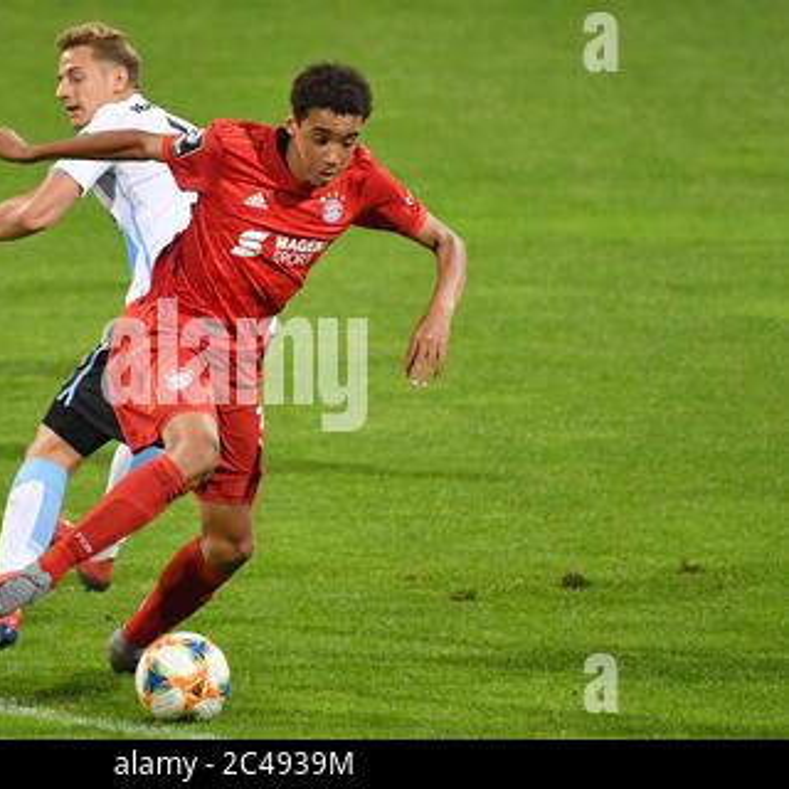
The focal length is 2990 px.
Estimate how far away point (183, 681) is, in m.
10.102
